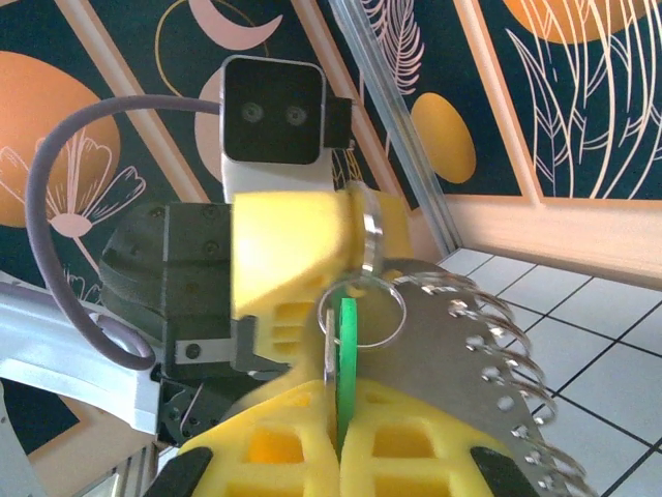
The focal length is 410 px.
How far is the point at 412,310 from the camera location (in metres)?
0.107

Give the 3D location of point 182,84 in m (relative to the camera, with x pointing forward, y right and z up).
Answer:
(0.692, -0.252, 0.287)

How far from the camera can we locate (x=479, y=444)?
6.3cm

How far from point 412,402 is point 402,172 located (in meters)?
0.813

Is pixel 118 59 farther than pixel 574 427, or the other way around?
pixel 118 59

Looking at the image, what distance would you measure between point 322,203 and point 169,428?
220 mm

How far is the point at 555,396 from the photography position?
44.2 cm

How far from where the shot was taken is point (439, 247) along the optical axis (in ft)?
2.902

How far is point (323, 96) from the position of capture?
173 millimetres

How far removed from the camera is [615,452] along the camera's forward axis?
1.185 ft

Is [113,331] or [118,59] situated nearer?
[113,331]

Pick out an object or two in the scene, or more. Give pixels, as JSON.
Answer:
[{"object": "silver blade", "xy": [329, 347]}]

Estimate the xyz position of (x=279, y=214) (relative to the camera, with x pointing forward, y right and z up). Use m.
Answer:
(0.099, -0.012, 0.009)

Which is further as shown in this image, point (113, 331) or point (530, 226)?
point (530, 226)

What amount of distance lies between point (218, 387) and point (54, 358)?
0.123 m

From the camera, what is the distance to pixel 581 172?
535 mm

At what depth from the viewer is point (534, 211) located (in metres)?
0.651

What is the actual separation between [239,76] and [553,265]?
0.635 meters
